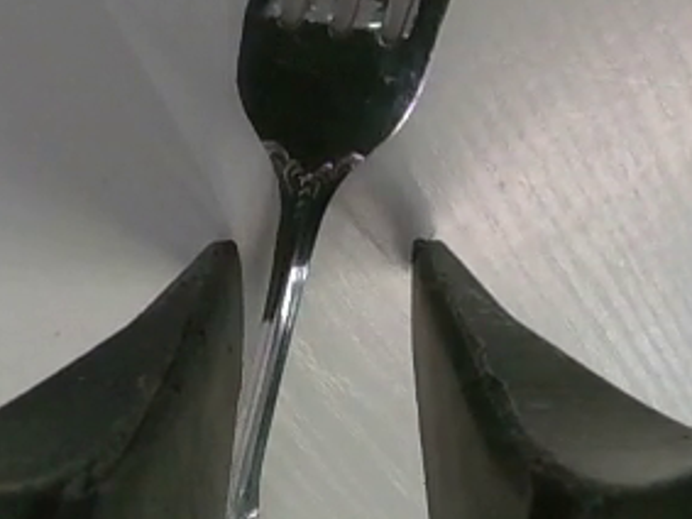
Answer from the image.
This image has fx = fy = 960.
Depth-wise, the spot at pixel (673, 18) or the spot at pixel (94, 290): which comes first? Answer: The spot at pixel (673, 18)
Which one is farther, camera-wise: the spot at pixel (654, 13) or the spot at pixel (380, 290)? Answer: The spot at pixel (380, 290)
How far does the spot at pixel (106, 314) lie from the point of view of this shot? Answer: 0.155 m
